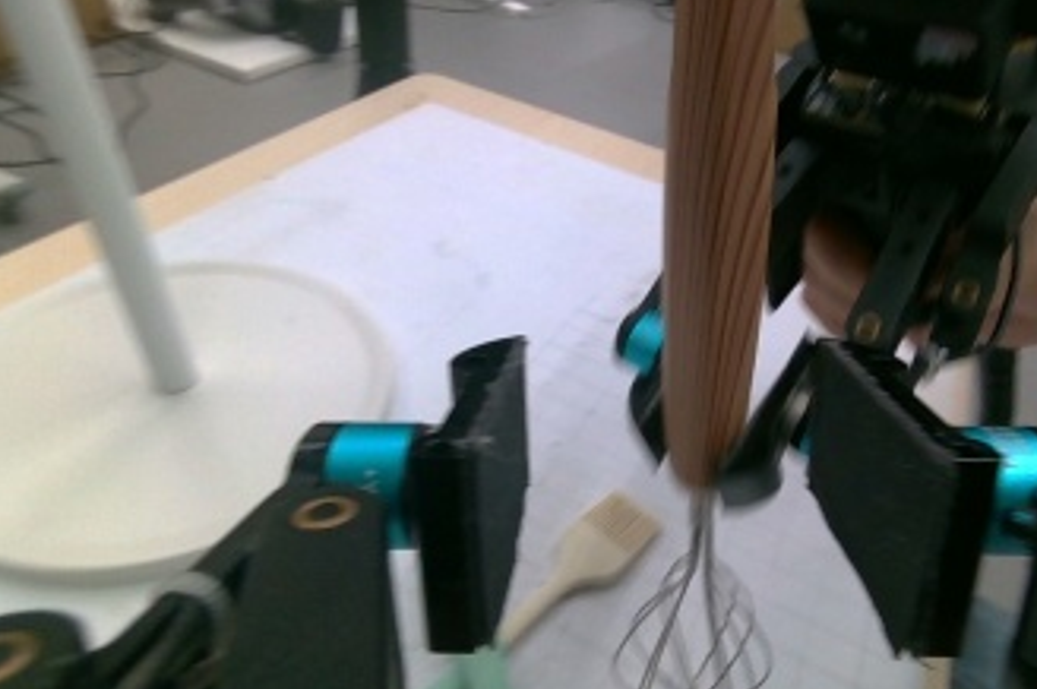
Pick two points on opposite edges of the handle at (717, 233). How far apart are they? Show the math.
True span: about 1.7 cm
Edge pixels: (665, 231), (766, 235)
Span in pixels = sqrt((766 - 665)^2 + (235 - 231)^2) = 101 px
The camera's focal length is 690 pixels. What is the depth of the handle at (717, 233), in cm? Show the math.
Distance from the camera = focal length * true span / span in pixels = 690 * 1.7 / 101 = 11.6 cm
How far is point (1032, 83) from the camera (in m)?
0.164
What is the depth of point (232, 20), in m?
2.096
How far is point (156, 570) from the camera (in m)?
0.275
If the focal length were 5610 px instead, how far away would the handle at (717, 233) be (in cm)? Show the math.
Distance from the camera = focal length * true span / span in pixels = 5610 * 1.7 / 101 = 94.4 cm
